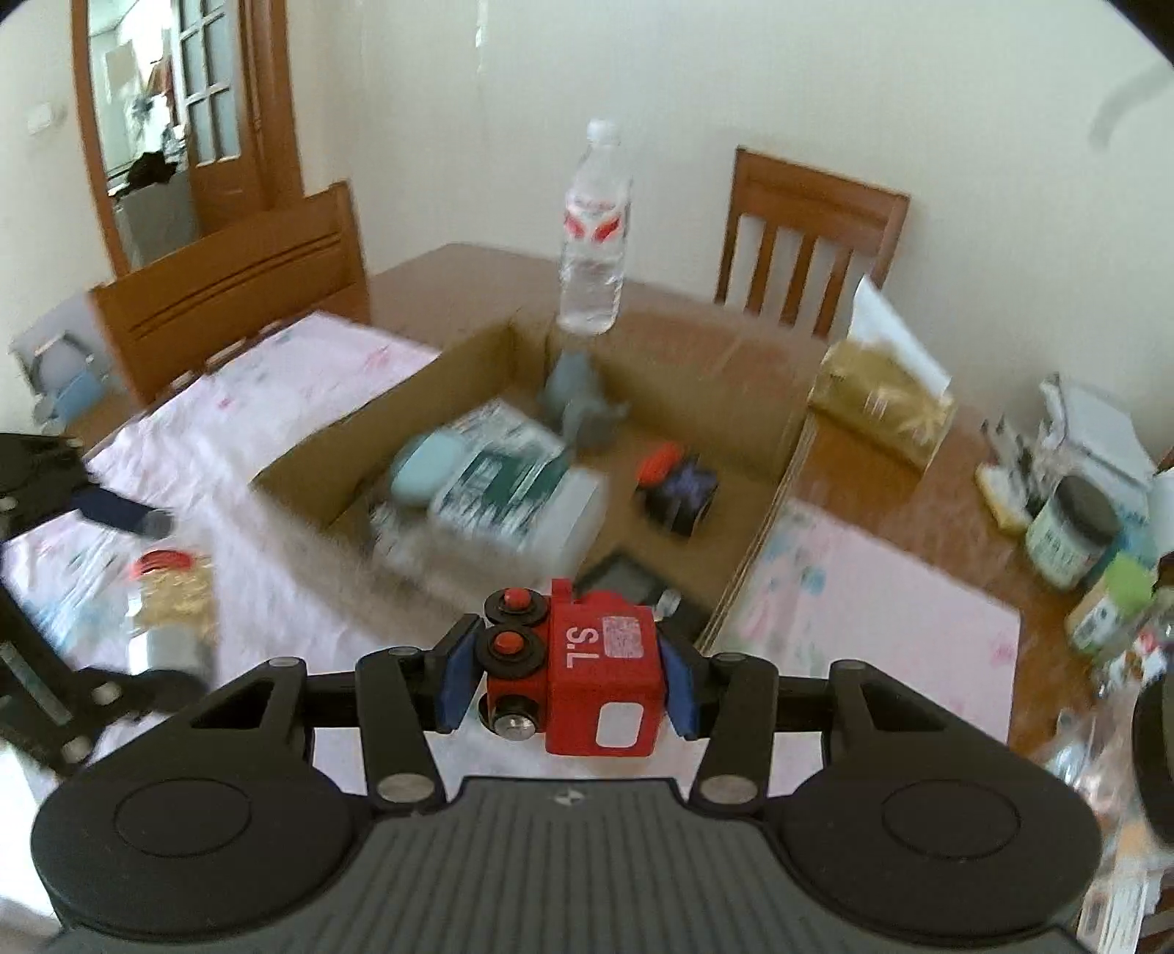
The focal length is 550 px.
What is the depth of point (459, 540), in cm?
29.0
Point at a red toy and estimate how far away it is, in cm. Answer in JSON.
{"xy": [572, 671], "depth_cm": 11.6}
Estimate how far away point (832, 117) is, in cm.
83.6
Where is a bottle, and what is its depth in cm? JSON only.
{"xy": [593, 223], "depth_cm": 46.7}
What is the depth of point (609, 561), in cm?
30.6
